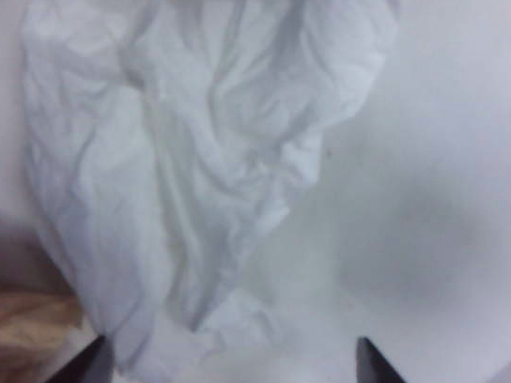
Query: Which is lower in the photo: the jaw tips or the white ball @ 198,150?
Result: the jaw tips
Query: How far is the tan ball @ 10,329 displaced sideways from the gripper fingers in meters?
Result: 0.066 m left
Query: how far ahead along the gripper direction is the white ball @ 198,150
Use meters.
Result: 0.037 m
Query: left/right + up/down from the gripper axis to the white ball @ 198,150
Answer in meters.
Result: 0.011 m left, 0.029 m up
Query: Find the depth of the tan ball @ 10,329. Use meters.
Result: 0.122 m
